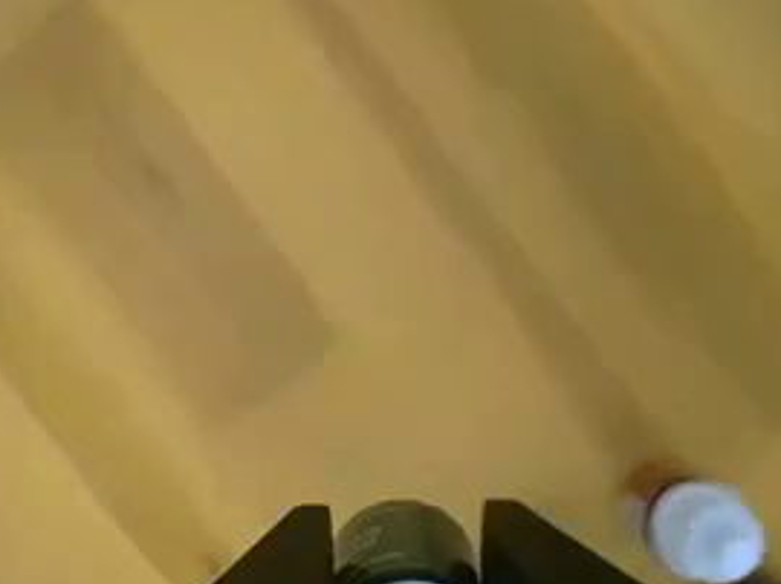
Prompt: Can I get the width of the cap near (x=707, y=539)? Reply in plain English.
Response: Maybe 22 millimetres.

